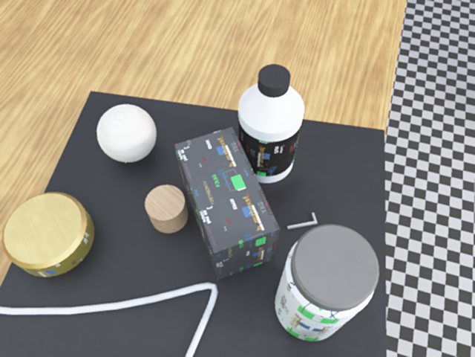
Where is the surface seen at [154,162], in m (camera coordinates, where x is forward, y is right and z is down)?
(0.494, -0.101, -0.019)

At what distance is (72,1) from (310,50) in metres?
0.387

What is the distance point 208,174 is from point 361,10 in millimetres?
418

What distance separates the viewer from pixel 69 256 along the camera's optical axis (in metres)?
0.406

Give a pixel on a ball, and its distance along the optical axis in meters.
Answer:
[126, 133], 0.443 meters

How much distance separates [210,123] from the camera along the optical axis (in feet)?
1.719

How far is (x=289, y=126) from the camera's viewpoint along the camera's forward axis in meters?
0.396

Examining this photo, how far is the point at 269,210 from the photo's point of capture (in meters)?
0.371

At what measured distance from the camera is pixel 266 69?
0.377 metres

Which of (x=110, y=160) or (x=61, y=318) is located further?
(x=110, y=160)

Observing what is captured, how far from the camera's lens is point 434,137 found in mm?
1571

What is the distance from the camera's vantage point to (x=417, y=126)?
160.0 cm

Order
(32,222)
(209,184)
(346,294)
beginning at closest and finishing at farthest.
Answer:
1. (346,294)
2. (209,184)
3. (32,222)

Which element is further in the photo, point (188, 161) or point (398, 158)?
point (398, 158)

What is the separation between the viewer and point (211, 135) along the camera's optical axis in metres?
0.413

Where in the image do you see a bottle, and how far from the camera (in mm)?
[270,123], 390 mm

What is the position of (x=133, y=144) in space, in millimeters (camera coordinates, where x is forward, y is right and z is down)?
(449, -114, -37)

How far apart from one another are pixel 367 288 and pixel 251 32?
1.469 ft

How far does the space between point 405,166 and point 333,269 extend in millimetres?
1341
